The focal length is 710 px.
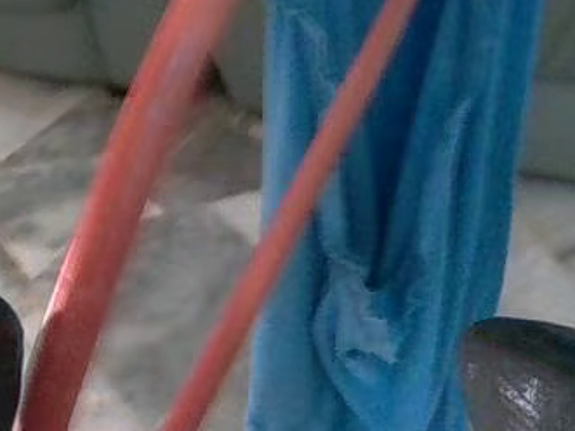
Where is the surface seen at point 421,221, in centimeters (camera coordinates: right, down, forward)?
(5.9, 0.3, 32.9)

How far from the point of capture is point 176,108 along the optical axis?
0.108 metres

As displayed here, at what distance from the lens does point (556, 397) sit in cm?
8.0

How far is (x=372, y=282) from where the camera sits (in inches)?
13.79

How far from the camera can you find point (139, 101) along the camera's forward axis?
0.106 meters

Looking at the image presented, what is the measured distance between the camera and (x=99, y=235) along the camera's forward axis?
99 mm

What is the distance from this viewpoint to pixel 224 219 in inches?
45.21

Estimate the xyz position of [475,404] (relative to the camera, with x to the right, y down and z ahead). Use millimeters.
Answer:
(26, 26, 99)

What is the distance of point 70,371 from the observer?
0.303ft

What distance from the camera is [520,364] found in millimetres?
89

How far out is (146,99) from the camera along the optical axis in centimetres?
10.6
